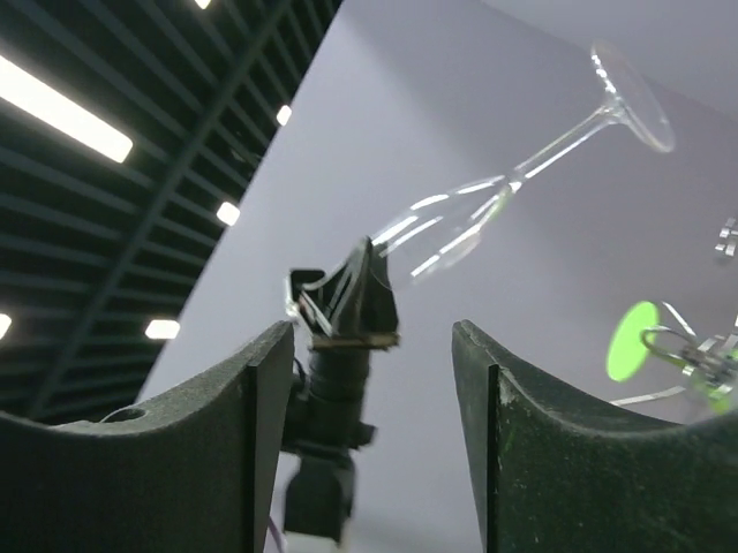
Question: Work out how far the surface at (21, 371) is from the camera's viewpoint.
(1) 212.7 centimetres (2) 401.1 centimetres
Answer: (1)

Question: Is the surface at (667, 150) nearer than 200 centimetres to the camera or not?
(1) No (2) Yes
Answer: (2)

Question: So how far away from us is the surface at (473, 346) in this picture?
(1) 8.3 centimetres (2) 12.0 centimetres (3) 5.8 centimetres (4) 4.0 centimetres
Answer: (2)

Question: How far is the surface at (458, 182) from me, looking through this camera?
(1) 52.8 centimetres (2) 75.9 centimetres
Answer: (2)

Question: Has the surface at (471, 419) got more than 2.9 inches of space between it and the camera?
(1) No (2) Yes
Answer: (2)

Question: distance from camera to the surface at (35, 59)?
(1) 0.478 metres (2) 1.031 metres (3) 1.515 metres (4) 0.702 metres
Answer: (3)

